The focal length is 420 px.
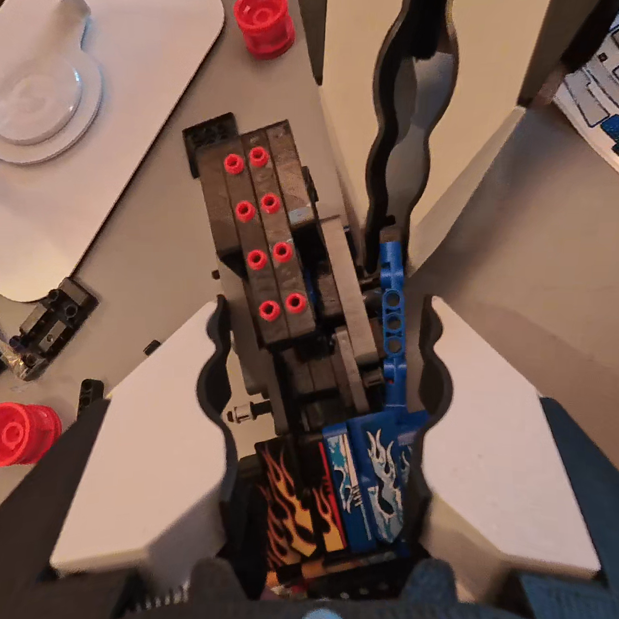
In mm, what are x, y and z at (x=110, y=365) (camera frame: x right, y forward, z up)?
(-105, 226, -31)

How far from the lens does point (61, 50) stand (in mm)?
290

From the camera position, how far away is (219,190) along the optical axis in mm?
137

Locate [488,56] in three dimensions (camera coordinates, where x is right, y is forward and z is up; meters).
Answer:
(0.050, 0.120, 0.069)

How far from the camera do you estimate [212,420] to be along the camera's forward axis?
9.1 cm

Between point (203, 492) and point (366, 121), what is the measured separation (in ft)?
0.396

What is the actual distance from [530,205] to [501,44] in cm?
10.5

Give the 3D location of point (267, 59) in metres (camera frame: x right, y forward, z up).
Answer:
(-0.024, 0.264, 0.147)

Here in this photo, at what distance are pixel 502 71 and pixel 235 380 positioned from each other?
0.163 m

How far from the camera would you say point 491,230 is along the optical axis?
0.673 feet

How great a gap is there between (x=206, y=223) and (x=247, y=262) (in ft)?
0.397

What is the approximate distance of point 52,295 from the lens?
0.783 feet

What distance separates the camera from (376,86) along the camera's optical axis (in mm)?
136

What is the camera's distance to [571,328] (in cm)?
18.4

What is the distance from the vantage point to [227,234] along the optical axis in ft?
0.438

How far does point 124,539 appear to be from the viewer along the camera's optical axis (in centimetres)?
6.2
